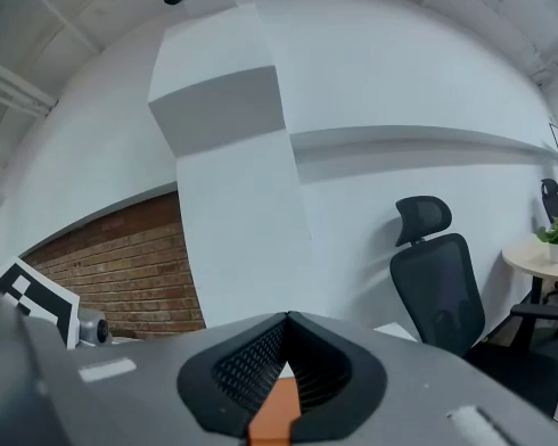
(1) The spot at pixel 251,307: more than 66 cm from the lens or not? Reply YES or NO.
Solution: NO.
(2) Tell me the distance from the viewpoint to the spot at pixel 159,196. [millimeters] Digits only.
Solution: 755
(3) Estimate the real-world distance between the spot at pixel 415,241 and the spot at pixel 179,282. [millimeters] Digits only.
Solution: 1073
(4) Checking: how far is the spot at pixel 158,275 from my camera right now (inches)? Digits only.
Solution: 29.3
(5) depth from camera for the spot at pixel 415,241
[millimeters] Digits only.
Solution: 597
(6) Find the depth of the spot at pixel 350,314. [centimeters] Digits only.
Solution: 68.0
